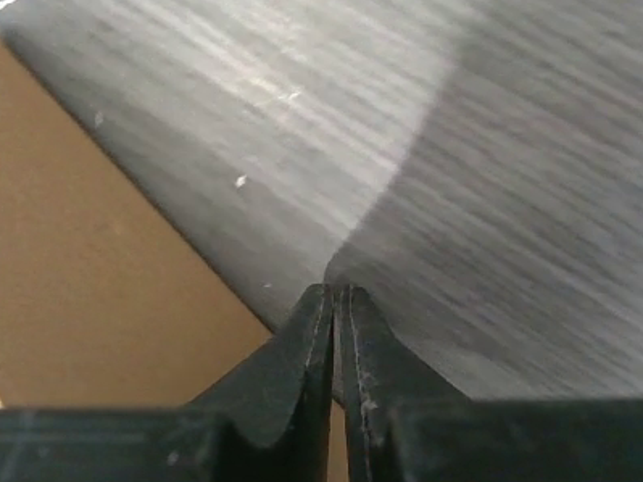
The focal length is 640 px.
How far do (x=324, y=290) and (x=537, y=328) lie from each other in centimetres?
4.6

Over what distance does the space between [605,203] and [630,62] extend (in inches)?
1.06

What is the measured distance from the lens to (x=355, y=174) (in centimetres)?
13.9

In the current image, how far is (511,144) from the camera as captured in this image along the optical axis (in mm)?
122

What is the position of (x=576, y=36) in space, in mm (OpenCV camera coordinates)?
(45, -36, 109)

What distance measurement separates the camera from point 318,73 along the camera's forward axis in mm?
133

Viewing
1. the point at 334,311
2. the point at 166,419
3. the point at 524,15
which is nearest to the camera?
the point at 166,419

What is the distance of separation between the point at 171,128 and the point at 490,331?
8.9cm

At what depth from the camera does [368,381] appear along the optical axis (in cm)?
8.8

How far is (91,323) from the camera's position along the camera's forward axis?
0.13m

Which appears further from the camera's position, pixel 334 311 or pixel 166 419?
pixel 334 311

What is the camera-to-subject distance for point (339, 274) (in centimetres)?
15.1

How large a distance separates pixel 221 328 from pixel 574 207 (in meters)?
0.09

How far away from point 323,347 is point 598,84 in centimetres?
6.8

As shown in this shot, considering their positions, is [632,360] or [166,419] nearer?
[166,419]

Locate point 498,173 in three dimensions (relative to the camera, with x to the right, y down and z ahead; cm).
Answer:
(3.5, -1.4, 12.5)

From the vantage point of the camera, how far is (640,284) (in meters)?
0.12

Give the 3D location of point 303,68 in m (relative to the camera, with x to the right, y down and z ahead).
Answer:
(-0.004, -0.037, 0.133)

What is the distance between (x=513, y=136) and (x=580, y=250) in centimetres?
2.7

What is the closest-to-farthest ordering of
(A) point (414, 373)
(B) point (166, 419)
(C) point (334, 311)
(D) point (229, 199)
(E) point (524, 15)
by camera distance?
(B) point (166, 419)
(A) point (414, 373)
(E) point (524, 15)
(C) point (334, 311)
(D) point (229, 199)

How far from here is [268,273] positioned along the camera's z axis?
16.0cm

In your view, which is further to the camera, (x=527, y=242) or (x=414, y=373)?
(x=527, y=242)

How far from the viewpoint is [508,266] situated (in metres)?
0.13
